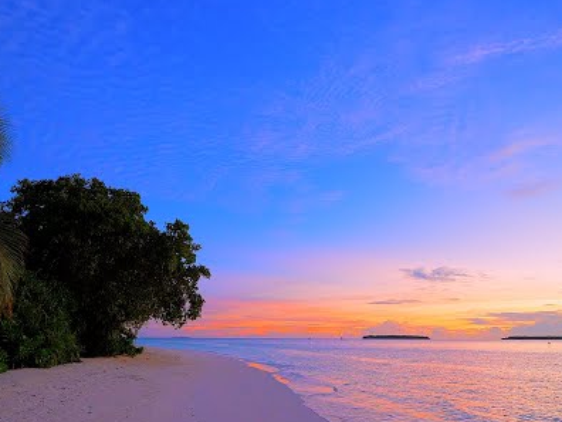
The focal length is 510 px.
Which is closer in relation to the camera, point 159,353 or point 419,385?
point 419,385

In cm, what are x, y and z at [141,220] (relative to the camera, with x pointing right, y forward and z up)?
(-547, 1957, -39)

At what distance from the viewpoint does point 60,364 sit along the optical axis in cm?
1512

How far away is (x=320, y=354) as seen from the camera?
135 ft

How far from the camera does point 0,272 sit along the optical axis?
23.6ft

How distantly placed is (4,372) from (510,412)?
12.6m

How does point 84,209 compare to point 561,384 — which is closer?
point 84,209

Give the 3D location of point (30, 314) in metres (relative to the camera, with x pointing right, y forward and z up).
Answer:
(-7.20, 13.91, -2.98)

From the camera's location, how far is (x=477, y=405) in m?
13.9

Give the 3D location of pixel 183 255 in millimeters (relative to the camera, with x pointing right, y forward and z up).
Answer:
(-3783, 19542, -1710)

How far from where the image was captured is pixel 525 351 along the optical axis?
6418cm

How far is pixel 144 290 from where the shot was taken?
19.9 meters

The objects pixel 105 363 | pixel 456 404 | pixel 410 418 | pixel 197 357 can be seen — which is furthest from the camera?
pixel 197 357

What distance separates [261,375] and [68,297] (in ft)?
24.4

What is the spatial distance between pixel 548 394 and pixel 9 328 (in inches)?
669

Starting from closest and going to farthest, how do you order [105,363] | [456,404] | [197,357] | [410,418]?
[410,418] → [456,404] → [105,363] → [197,357]

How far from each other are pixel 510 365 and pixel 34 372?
29.8 metres

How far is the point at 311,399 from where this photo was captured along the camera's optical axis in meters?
12.4

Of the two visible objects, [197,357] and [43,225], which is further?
[197,357]

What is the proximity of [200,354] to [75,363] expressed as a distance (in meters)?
15.7

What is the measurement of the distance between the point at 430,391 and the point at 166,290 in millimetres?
10417

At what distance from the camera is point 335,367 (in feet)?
84.8

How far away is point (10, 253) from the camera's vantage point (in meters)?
7.39
